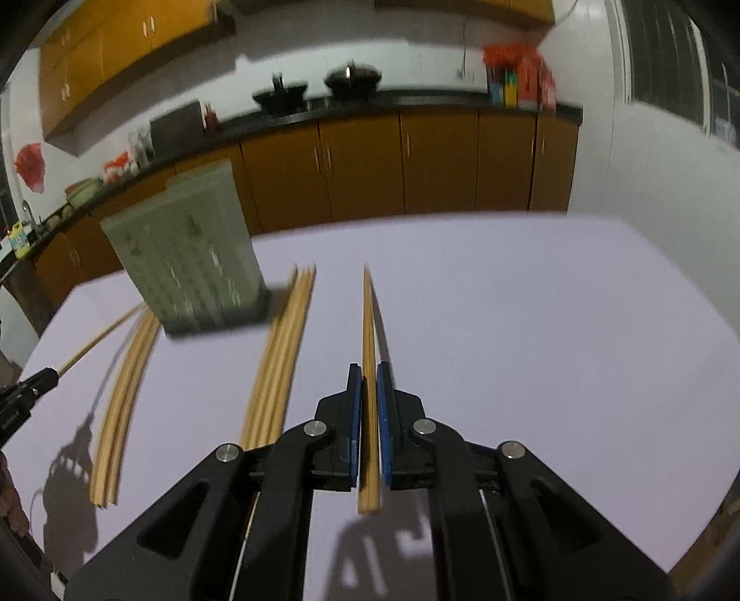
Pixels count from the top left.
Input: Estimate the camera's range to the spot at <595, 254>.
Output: 31.6 cm
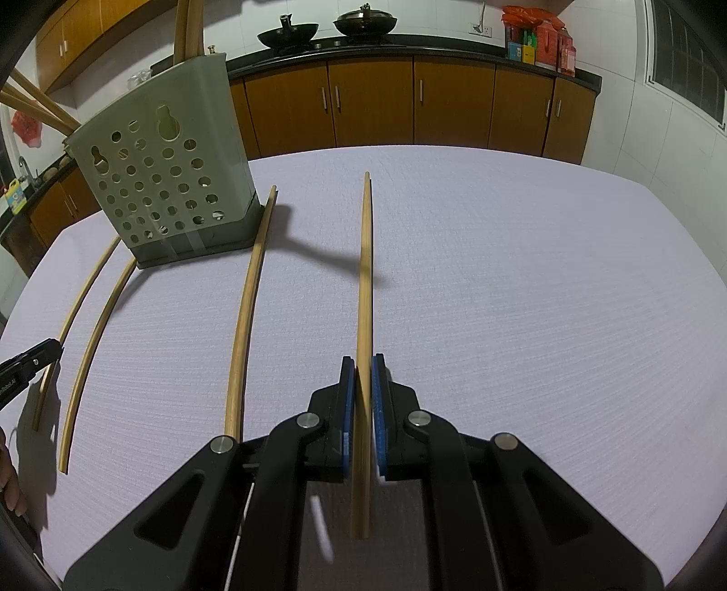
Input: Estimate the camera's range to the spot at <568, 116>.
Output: 105.0 cm
